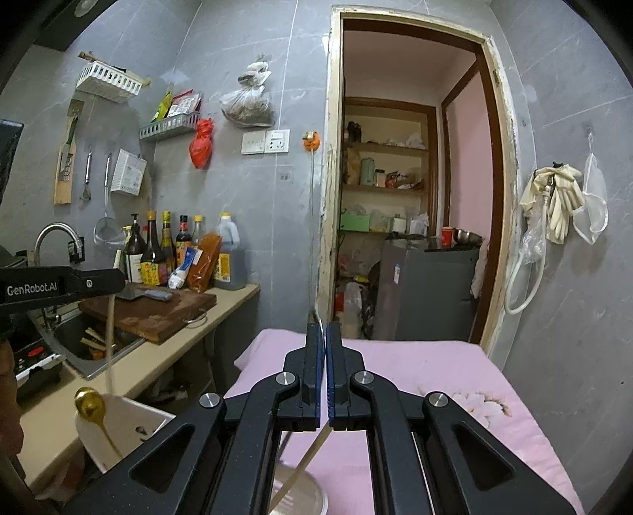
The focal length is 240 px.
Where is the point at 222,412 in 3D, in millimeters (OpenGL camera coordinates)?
(-30, -46, -63)

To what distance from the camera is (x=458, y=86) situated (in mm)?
1165

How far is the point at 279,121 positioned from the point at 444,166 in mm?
1543

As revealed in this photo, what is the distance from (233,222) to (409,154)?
1.804 meters

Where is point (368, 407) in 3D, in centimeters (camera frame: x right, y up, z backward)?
(1.7, -4.6, -6.9)

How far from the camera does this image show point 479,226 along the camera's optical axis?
1.220 m

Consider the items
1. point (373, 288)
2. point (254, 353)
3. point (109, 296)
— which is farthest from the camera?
point (373, 288)

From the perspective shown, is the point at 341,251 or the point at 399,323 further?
the point at 341,251

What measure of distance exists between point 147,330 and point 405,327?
45.14 inches

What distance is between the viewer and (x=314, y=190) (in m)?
0.774

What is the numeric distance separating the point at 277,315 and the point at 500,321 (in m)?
0.887

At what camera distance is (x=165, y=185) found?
82.1 centimetres

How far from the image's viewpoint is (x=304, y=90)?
697 millimetres

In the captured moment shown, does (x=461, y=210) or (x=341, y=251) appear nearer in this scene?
(x=461, y=210)

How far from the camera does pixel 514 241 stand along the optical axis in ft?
2.289

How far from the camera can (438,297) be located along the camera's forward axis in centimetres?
114.6

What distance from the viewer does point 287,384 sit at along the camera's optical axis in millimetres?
75
